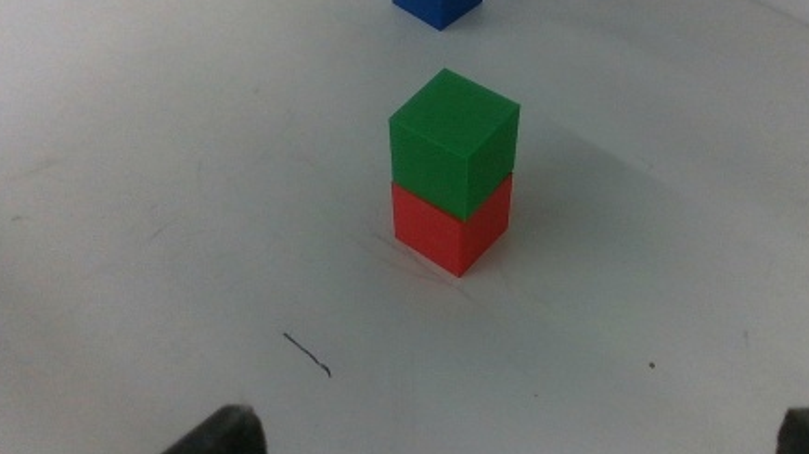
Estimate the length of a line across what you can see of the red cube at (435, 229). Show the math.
Actual size ~ 6.7 cm
Endpoints: (396, 232), (507, 224)
Size in the image = sqrt((507 - 396)**2 + (232 - 224)**2) = 111 px
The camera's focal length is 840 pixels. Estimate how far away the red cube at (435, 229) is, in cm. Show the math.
Distance from the camera = focal length * actual size / size in the image = 840 * 6.7 / 111 = 50.7 cm
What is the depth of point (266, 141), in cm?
55.9
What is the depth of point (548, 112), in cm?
60.1
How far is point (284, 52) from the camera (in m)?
0.618
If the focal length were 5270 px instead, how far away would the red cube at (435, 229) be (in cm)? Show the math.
Distance from the camera = focal length * actual size / size in the image = 5270 * 6.7 / 111 = 318.1 cm
